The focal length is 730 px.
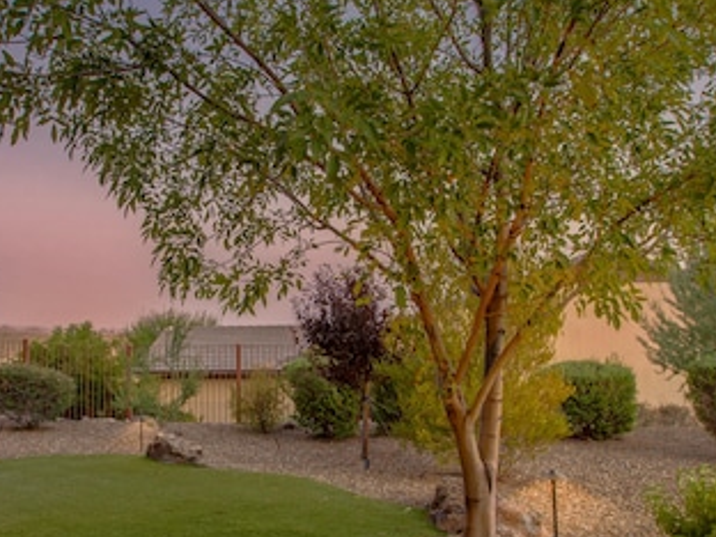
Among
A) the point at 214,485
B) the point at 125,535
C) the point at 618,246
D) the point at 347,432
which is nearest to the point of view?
the point at 618,246

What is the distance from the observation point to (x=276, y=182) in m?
4.25

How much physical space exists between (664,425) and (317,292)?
26.4 ft

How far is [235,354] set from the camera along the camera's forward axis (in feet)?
54.0

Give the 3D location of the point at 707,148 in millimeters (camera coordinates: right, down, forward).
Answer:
(1963, -666, 4372)

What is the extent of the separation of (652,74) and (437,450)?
556 cm

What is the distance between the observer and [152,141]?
13.6ft

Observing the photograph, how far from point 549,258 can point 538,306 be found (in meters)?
0.39

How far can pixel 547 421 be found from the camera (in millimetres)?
8404

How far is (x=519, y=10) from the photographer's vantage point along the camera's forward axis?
4.07m

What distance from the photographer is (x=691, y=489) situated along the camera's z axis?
539 centimetres

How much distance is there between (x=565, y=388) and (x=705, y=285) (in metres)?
4.51

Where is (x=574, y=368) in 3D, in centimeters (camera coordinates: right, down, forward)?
(346, 164, 1198)

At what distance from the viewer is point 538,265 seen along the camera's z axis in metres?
4.64

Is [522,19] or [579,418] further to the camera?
[579,418]

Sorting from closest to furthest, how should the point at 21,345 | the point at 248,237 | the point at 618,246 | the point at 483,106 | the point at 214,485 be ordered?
1. the point at 483,106
2. the point at 618,246
3. the point at 248,237
4. the point at 214,485
5. the point at 21,345

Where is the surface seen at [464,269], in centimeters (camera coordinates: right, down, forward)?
(64, 2, 452)

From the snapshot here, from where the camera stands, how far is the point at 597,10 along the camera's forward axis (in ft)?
11.6

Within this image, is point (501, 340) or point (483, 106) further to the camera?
point (501, 340)

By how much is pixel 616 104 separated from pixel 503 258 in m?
1.02

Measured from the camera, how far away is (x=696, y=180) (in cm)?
407

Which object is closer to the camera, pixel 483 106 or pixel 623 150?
pixel 483 106

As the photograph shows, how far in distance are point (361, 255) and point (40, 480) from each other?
609 centimetres
